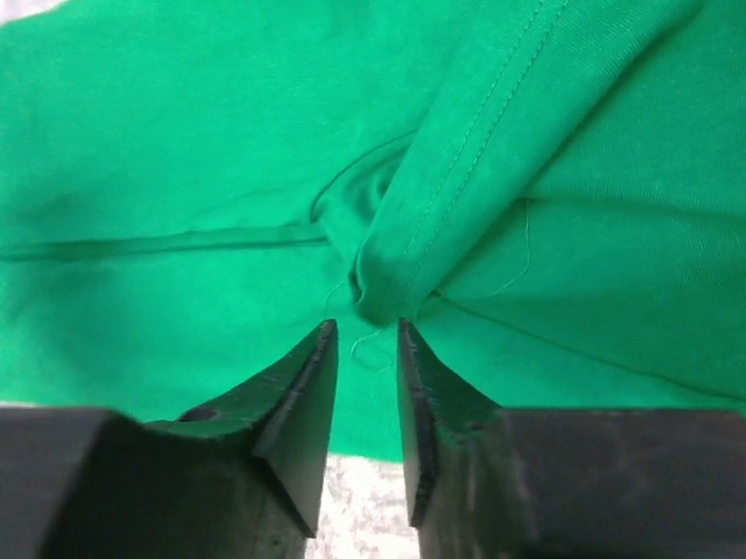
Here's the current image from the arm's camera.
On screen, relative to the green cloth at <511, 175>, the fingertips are lower.
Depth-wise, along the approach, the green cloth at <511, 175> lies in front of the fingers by 3.4 cm.
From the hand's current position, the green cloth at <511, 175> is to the right.
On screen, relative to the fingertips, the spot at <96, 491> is lower.
